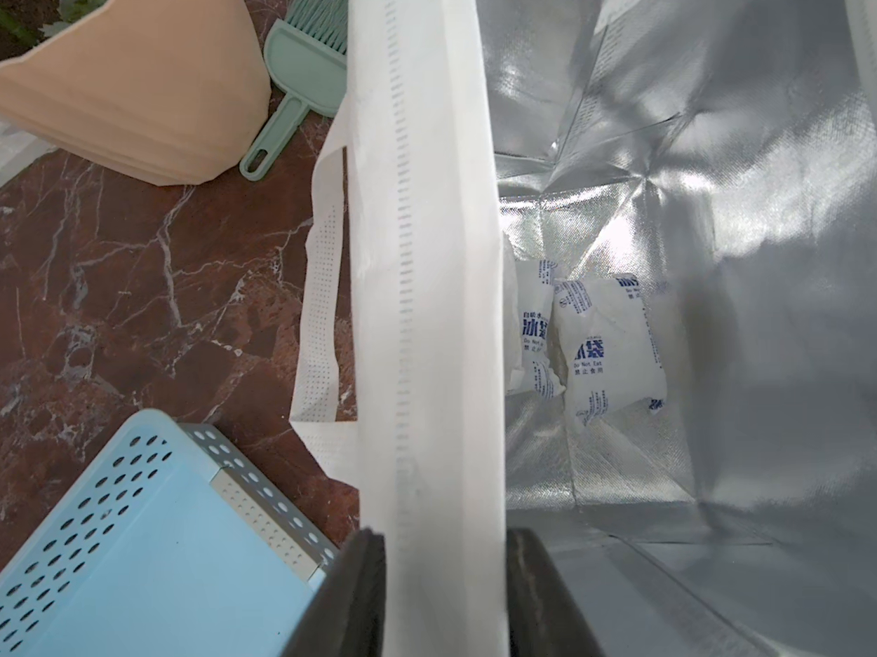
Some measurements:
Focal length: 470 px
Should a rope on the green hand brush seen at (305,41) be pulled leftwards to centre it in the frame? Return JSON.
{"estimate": "no"}
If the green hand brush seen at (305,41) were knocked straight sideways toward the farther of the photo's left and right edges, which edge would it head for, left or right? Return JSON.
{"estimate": "right"}
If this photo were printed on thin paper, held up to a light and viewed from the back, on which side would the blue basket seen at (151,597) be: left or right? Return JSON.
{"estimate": "right"}
